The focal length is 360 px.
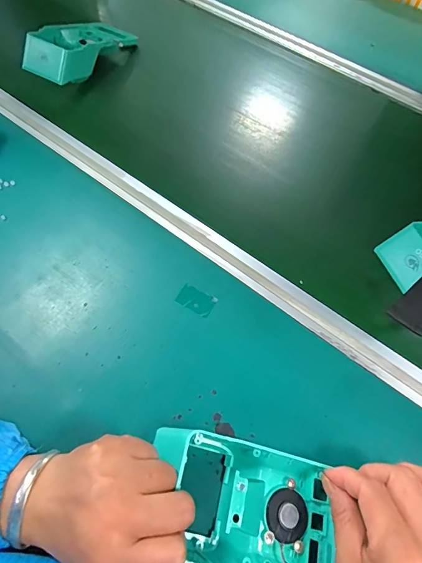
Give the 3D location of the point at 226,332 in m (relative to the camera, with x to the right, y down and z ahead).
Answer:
(0.016, 0.051, 0.358)

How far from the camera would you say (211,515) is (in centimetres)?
28.5

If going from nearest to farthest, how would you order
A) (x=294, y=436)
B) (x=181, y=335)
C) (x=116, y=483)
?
(x=116, y=483)
(x=294, y=436)
(x=181, y=335)

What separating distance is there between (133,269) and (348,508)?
0.941 feet

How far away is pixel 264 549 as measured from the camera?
0.26 metres

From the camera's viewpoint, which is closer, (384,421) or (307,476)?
(307,476)

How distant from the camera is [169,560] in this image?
20.8cm

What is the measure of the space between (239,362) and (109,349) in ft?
0.41

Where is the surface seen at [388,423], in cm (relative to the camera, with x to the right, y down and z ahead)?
(16.3, 13.1, 33.0)

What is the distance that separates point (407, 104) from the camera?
59.4 cm

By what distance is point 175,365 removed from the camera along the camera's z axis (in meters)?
0.34

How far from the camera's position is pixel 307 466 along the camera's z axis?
0.29 metres

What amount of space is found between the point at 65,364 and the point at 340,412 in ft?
0.86

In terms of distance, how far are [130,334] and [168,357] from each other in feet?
0.15

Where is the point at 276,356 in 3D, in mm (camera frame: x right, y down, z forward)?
(64, 73, 349)

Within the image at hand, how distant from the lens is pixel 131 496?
21.6 cm

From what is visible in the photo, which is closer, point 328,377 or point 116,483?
point 116,483

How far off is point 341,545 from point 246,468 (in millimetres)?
82

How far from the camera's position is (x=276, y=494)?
0.894 ft

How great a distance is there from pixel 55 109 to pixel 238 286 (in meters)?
0.47

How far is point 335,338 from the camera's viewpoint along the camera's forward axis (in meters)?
0.37

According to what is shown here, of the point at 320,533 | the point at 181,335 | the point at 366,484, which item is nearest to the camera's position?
the point at 366,484

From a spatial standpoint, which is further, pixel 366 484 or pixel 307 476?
pixel 307 476
